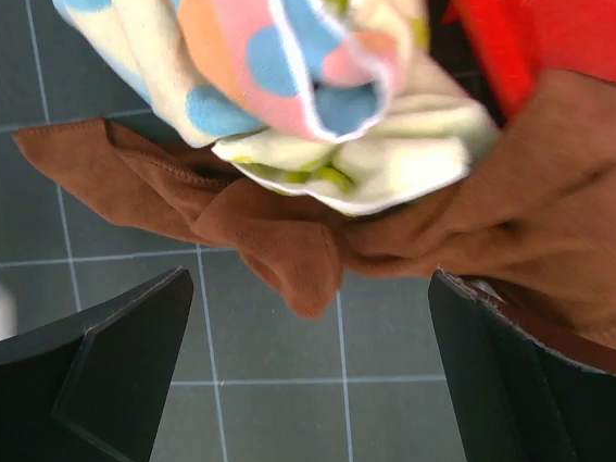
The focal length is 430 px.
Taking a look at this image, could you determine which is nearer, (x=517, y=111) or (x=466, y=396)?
(x=466, y=396)

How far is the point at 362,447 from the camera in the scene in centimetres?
33.2

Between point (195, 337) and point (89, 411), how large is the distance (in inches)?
10.21

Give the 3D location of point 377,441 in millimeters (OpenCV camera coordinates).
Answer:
(54, 165, 330)

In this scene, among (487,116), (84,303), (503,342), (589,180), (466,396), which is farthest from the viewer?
(84,303)

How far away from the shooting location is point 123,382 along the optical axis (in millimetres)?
100

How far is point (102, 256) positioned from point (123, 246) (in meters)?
0.02

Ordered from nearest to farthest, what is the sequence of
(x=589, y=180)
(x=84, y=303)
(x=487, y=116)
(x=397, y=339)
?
(x=589, y=180) → (x=487, y=116) → (x=397, y=339) → (x=84, y=303)

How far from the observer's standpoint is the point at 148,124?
31.6 centimetres

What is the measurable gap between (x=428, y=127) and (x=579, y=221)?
8.6 cm

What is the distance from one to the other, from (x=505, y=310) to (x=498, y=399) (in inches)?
0.87

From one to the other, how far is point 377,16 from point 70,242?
282mm

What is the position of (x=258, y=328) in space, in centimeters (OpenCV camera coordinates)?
(-3.8, 7.5, 32.9)

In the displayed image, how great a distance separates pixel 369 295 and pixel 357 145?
0.14 metres

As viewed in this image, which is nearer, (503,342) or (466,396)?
(503,342)

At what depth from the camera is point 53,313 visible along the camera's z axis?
35.0cm

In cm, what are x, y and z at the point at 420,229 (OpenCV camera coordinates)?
(6.2, -0.1, 23.4)

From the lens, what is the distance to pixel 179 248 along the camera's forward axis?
32.7 cm

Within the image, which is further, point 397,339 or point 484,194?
point 397,339

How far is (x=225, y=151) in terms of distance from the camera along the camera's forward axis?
0.22 meters

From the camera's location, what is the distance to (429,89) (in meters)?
0.24

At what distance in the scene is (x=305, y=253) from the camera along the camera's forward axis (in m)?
0.23

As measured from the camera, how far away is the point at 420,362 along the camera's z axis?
1.037 feet
